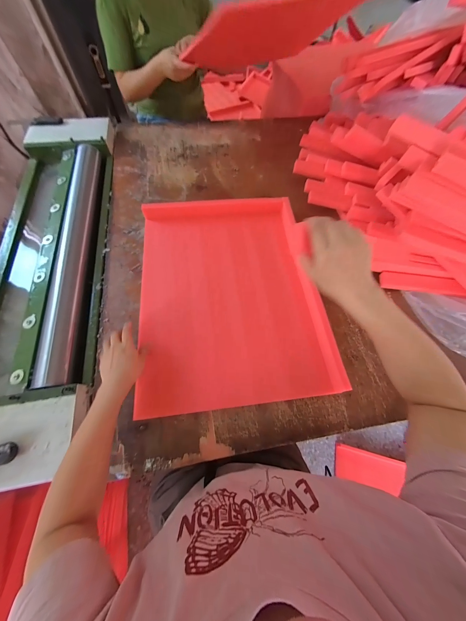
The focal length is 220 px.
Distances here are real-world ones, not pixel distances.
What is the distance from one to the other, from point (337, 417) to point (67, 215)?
921 mm

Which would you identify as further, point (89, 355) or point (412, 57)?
point (412, 57)

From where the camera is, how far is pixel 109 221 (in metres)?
0.693

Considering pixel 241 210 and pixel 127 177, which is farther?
pixel 127 177

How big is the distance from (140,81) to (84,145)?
34.3 cm

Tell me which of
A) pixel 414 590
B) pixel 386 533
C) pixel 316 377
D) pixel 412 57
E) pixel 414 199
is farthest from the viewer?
pixel 412 57

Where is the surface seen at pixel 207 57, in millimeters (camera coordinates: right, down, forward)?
(-86, -840, 722)

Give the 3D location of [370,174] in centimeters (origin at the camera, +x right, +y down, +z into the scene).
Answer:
(42.5, -42.0, 67.1)

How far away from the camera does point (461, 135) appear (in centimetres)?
50.0

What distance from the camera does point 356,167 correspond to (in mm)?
689

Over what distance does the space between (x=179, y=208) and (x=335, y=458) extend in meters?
1.378

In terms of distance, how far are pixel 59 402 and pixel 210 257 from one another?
477 millimetres

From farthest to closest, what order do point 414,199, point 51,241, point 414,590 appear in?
point 51,241
point 414,199
point 414,590

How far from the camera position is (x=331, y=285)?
11.96 inches

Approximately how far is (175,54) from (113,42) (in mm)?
303

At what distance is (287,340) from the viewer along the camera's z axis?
50.9 cm

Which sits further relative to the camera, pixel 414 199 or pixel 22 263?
pixel 22 263

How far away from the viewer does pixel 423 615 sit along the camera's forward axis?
0.495 ft

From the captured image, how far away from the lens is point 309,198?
0.707 metres

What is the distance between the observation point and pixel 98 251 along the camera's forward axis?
63.7cm

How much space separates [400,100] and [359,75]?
0.585 ft

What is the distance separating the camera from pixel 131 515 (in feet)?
3.422

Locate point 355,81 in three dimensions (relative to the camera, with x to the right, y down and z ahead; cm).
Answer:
(42.8, -80.1, 76.1)
